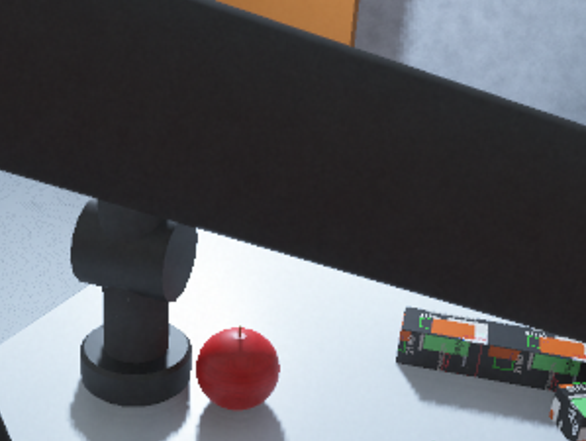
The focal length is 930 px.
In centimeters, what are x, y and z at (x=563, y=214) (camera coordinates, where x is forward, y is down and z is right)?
(25.8, -0.1, 7.4)

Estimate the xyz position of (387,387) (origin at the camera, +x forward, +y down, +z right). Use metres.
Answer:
(0.868, 0.156, 0.088)

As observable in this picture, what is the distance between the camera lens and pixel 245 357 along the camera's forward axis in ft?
2.577

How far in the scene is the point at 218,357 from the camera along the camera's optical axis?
0.787 metres

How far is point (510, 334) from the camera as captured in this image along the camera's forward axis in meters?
0.894

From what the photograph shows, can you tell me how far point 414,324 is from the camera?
2.941ft

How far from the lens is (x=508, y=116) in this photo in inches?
10.49

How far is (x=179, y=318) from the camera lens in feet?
3.104

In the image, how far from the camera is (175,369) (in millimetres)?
813

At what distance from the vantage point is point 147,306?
0.790m

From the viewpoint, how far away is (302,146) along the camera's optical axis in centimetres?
24.6
